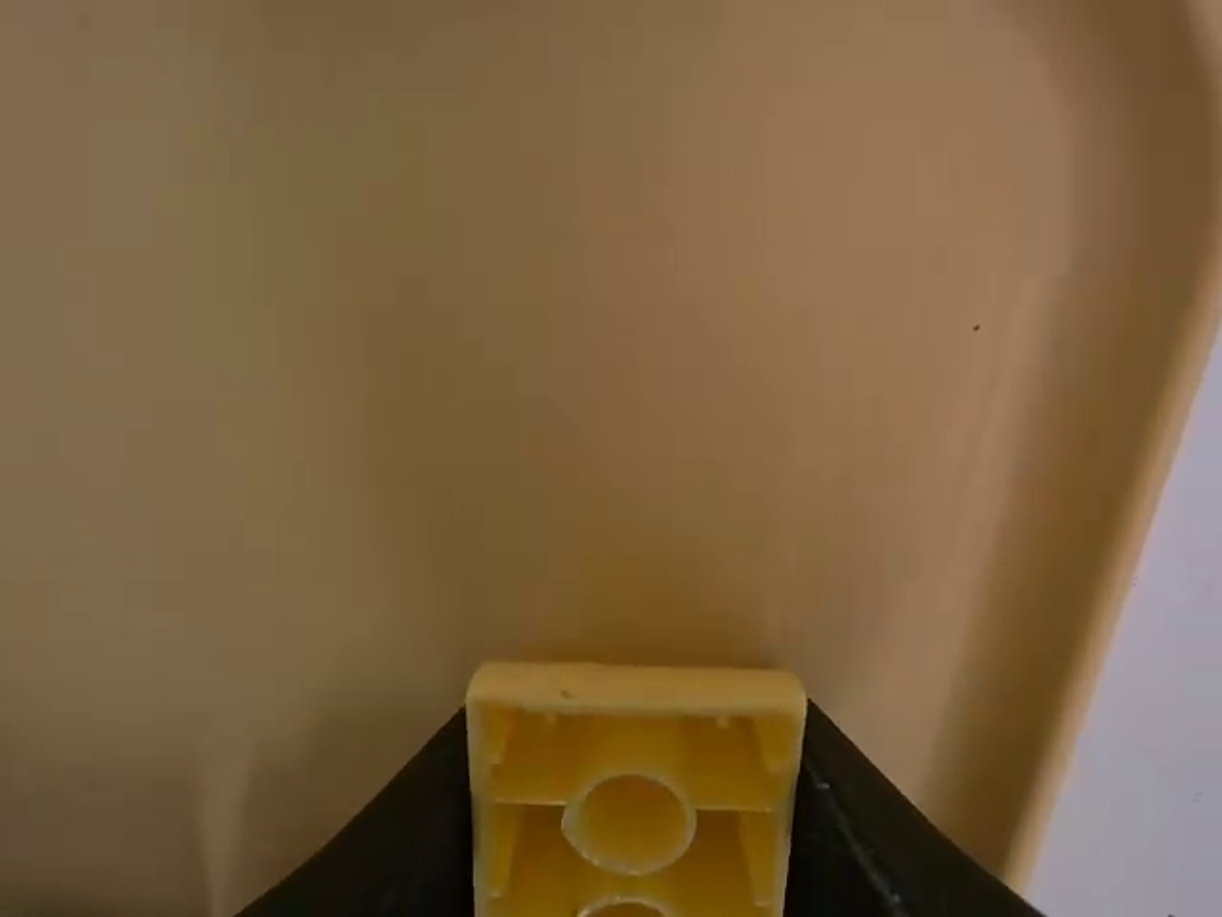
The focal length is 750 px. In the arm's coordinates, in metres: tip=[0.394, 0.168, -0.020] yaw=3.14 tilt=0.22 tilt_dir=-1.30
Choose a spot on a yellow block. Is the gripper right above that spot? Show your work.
Yellow block: at (640, 747)
Where the gripper would land: (631, 736)
Error right in the image: about 0.002 m
Error up in the image: about 0.009 m
Image right, in the arm's axes = (cos(yaw), sin(yaw)) = (cos(3.14), sin(3.14)) = (-1.000, 0.002)
Image up, in the arm's axes = (-sin(yaw), cos(yaw)) = (-0.002, -1.000)
Move = error right * image right + error up * image up = 0.002 * (-1.000, 0.002) + 0.009 * (-0.002, -1.000) = (-0.002, -0.009) m
New position = tip + move = (0.394, 0.168) + (-0.002, -0.009) = (0.392, 0.159) m
Distance to move = sqrt((-0.002)^2 + (-0.009)^2) = 0.009 m
Lined up (within 0.02 m)? 0.009 < 0.02, so yes
